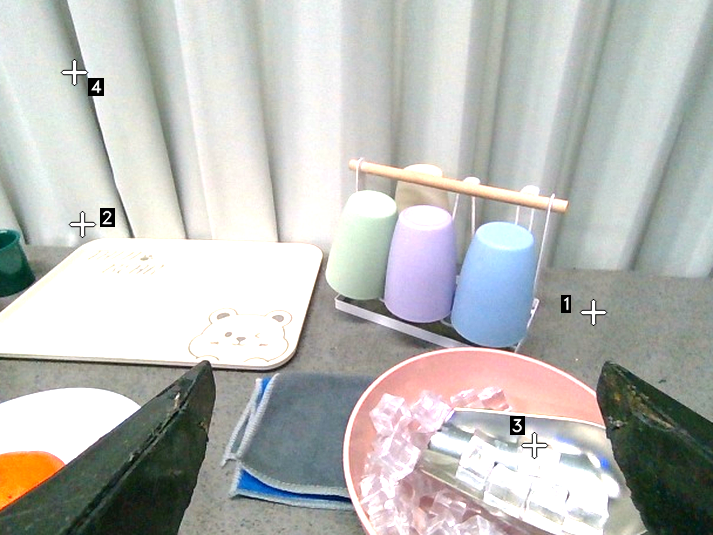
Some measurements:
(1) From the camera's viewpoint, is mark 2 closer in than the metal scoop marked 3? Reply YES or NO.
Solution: NO
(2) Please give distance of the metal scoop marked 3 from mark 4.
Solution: 684 mm
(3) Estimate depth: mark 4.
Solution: 608 mm
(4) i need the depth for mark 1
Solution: 596 mm
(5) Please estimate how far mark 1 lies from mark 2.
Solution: 766 mm
